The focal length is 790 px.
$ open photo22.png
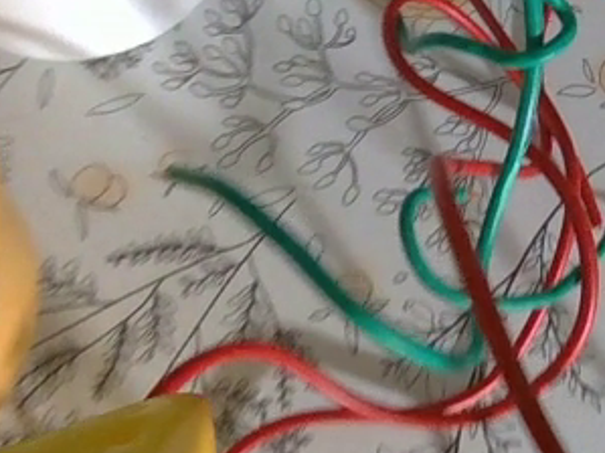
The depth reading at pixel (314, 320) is 188 millimetres.
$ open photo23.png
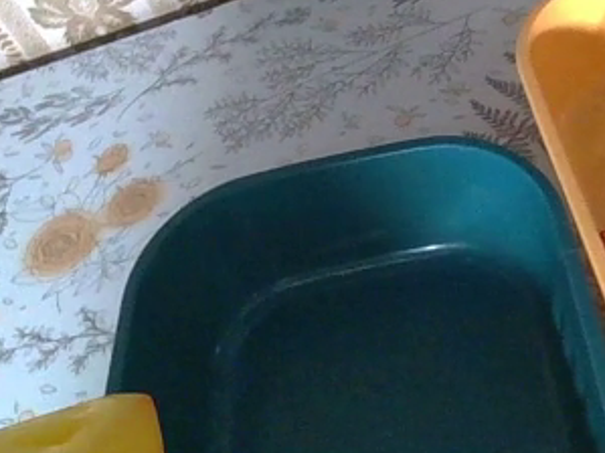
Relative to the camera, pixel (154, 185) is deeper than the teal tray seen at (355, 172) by 118 millimetres.
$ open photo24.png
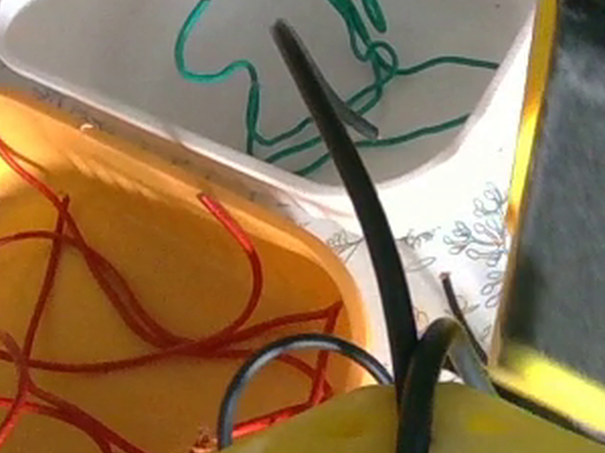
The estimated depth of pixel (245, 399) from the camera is 315 millimetres.
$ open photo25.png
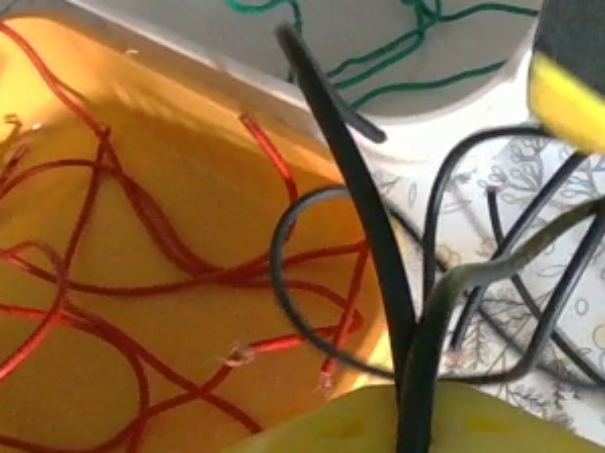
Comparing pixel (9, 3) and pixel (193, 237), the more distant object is pixel (9, 3).
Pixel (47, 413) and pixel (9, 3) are 244 millimetres apart.
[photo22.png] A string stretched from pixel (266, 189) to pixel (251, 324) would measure 33 millimetres.
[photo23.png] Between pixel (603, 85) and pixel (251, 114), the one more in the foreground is pixel (603, 85).
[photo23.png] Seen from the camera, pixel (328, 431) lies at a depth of 315 millimetres.
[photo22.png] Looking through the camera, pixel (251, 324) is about 189 millimetres away.
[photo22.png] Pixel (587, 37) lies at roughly 209 millimetres from the camera.
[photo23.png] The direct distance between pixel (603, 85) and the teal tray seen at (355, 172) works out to 141 millimetres.
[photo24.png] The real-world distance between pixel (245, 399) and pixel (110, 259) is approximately 94 millimetres.
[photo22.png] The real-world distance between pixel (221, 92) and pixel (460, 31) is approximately 67 millimetres.
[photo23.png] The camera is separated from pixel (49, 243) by 428 millimetres.
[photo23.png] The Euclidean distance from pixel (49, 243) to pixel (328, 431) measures 194 millimetres.
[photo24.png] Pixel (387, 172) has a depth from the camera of 335 millimetres.
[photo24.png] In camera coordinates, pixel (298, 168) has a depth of 351 millimetres.
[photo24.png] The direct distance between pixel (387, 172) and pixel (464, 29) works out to 82 millimetres.
